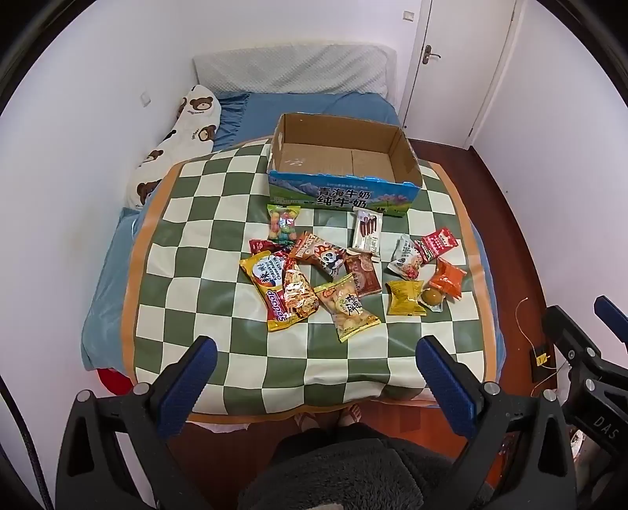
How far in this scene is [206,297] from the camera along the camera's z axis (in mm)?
499

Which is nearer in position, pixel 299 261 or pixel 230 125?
pixel 299 261

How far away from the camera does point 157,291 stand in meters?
0.48

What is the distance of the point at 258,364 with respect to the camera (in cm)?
45.5

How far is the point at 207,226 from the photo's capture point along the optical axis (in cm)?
56.3

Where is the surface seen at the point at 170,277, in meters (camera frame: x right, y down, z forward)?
(-0.337, 0.021, 0.500)

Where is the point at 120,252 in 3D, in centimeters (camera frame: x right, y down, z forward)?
(-80.9, -7.2, 78.0)

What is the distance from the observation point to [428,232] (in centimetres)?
60.6

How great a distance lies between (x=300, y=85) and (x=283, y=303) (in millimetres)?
1714

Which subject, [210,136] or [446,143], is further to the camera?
[446,143]

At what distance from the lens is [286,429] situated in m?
1.03

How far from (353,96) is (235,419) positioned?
6.373 feet

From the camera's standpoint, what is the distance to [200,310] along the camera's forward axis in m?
0.49

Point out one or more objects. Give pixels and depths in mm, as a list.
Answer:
- grey pillow (291, 71): 1333 mm
- open cardboard milk box (342, 196): 550 mm
- bear-print pillow (177, 133): 1153 mm
- blue bed (306, 106): 1349 mm
- green-and-white checkered cloth (204, 251): 539 mm

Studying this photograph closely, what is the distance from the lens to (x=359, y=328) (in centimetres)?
49.4

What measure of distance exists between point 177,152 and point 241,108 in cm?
60.8

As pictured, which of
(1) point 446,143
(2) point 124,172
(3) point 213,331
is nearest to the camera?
(3) point 213,331

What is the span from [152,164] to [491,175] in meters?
2.76
